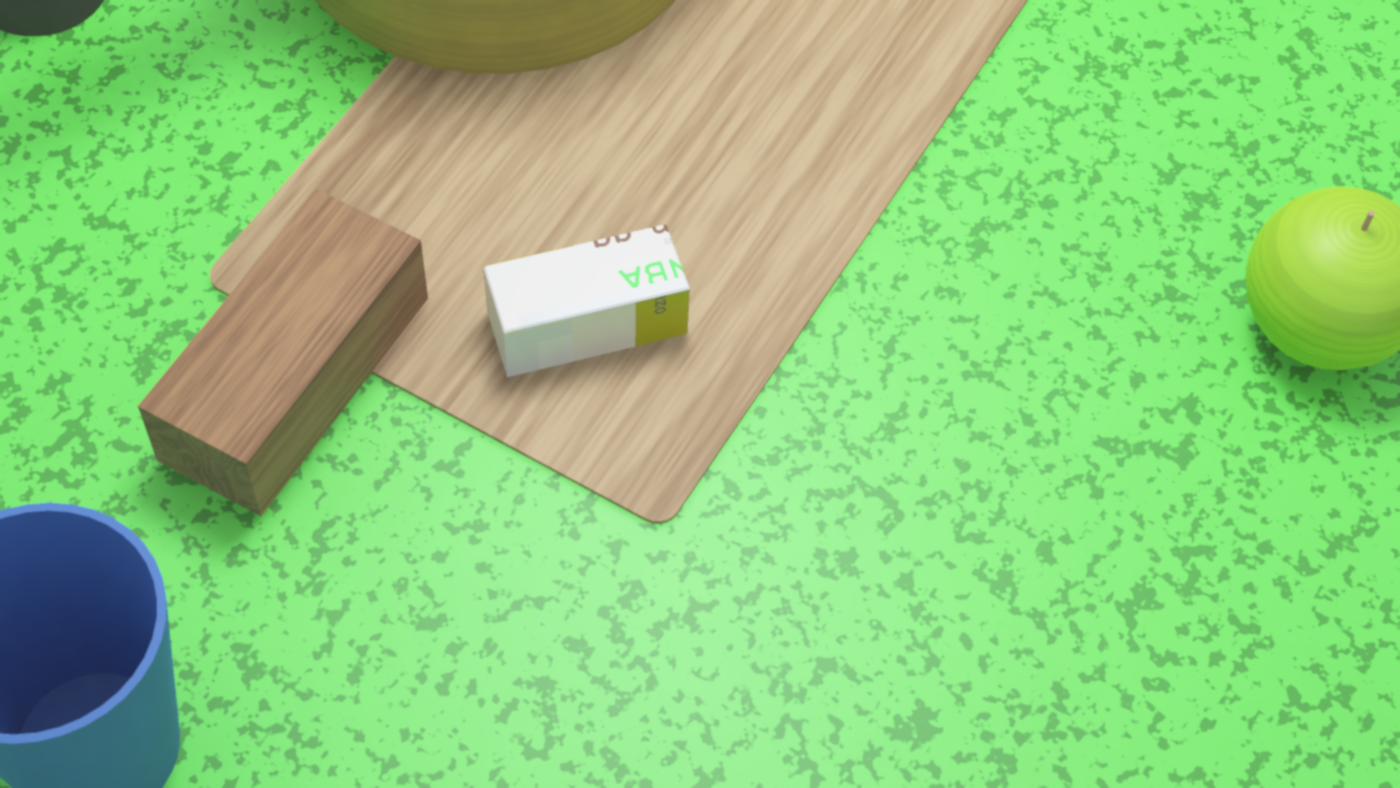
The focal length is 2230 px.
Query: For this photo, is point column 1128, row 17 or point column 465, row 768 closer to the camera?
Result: Point column 465, row 768
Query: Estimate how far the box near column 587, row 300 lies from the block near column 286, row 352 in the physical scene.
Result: 11.7cm
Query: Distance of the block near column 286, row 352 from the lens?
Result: 84.2cm
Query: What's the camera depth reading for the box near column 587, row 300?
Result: 86.8cm
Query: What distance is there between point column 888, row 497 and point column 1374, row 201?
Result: 22.2cm
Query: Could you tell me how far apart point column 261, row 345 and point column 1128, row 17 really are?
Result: 42.0cm
